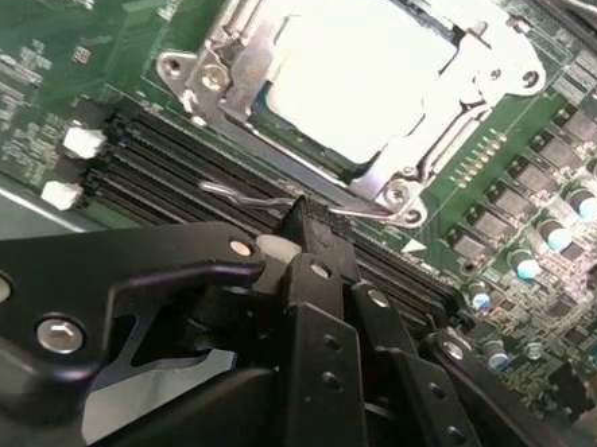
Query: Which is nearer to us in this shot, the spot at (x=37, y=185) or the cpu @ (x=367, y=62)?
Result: the cpu @ (x=367, y=62)
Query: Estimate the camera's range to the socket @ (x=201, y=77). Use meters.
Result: 0.164 m
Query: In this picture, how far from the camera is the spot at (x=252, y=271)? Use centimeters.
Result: 11.2 cm
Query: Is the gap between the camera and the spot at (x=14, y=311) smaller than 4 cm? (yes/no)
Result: no
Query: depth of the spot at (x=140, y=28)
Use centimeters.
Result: 16.2 cm
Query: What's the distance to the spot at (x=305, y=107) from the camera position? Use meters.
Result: 0.165 m
